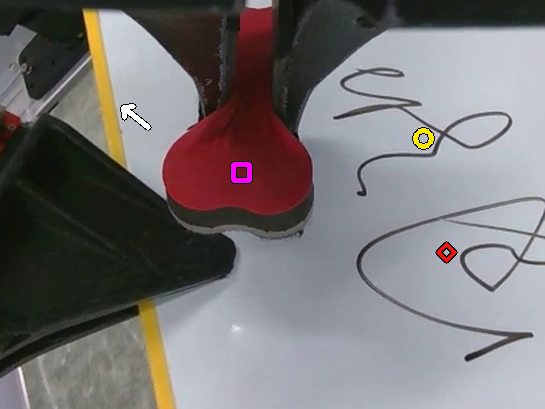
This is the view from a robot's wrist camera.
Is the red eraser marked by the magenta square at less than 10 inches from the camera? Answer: yes
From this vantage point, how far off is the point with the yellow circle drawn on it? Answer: about 8.5 inches
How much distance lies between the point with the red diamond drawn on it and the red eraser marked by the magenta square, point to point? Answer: about 4.2 inches
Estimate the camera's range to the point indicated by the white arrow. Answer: about 7.9 inches
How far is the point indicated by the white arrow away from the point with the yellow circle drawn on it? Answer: about 4.9 inches
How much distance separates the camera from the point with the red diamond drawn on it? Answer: about 7.9 inches
